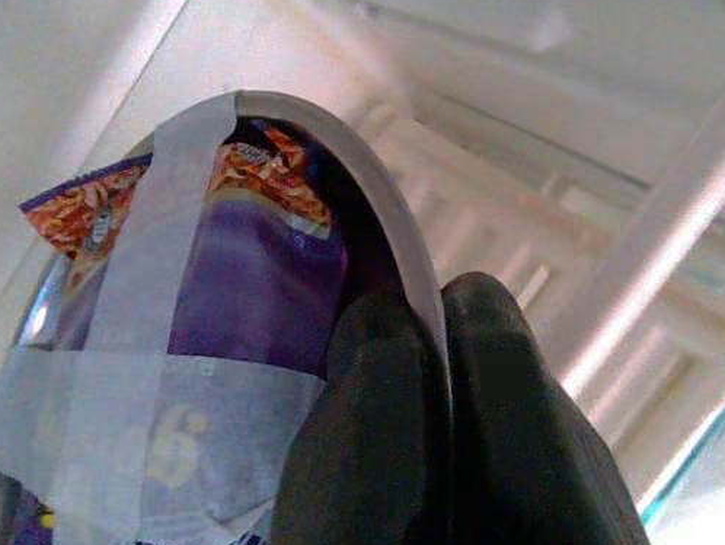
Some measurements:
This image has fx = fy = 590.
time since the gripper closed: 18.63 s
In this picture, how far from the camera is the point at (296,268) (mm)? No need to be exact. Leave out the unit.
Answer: 117
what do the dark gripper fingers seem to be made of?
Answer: they look like they're made of black rubber or soft plastic.
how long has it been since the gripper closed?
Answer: it's been 18.63 seconds since the gripper closed.
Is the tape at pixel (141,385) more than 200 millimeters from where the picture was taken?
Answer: No.
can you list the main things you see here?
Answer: black gripper fingers, purple and orange packet, pale strips, white ribbed background
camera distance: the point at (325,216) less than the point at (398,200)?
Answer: No.
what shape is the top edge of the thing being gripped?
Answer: it's rounded, like a curved arch.
